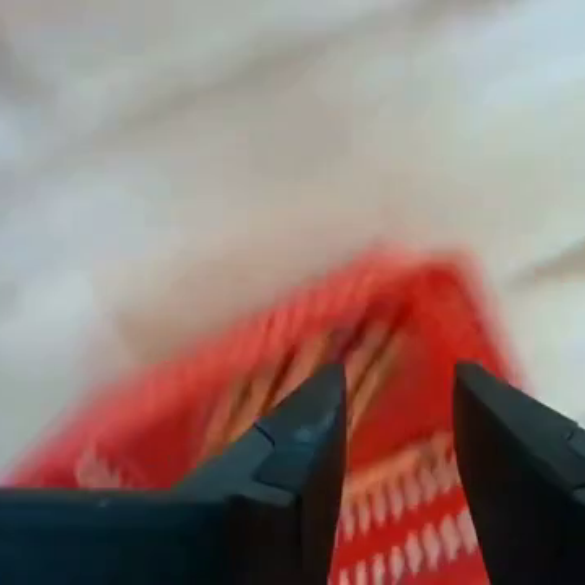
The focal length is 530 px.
the red basket at <130, 444> left/right of gripper - left
the red basket at <130, 444> approach depth from fingertips - 6.7 centimeters
